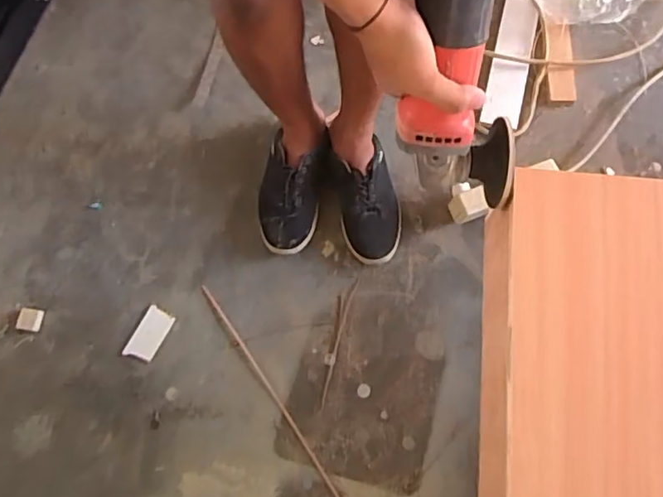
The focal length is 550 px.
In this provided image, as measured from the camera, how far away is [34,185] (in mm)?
1068

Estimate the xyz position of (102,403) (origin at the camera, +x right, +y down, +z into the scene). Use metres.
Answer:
(-0.385, 0.261, 0.957)

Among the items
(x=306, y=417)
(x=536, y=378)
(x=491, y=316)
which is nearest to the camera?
(x=536, y=378)

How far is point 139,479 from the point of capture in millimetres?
909

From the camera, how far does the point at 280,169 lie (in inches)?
38.00

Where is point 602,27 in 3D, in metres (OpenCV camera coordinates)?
(0.543, -0.442, 1.070)

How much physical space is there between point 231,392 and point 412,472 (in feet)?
1.059

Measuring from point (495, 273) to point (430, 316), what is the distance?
1.413 feet

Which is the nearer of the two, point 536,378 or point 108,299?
point 536,378

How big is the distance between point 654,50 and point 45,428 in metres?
1.332

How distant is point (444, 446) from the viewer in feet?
2.933

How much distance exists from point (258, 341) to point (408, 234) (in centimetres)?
32.4

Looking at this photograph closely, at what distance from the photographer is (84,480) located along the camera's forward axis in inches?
36.32

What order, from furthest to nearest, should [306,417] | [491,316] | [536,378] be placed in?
[306,417] → [491,316] → [536,378]

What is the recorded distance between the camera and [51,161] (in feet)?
3.543

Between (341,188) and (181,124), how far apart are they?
0.349 meters

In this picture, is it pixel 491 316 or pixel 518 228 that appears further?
pixel 491 316

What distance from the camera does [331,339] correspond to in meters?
0.952

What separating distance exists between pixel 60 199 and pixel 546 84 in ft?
3.116

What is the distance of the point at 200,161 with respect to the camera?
3.443 ft

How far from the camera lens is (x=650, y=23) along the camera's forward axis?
108.7cm

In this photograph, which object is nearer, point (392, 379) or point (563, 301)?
point (563, 301)

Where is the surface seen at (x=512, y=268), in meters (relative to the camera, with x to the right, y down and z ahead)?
(0.159, 0.018, 0.477)
